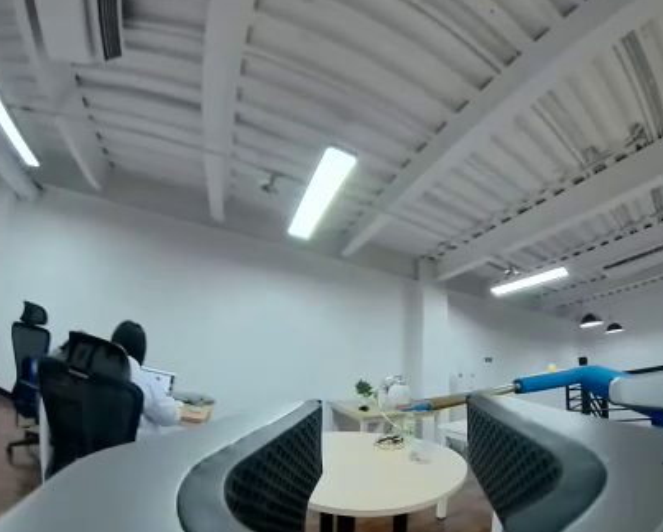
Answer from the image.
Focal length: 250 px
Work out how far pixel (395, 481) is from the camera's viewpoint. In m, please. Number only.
0.763
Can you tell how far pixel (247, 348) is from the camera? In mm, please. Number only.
2946
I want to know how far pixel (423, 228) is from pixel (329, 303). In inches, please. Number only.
65.5
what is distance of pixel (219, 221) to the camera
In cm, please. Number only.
316.5
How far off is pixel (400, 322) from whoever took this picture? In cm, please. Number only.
372.7
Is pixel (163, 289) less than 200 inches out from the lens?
yes
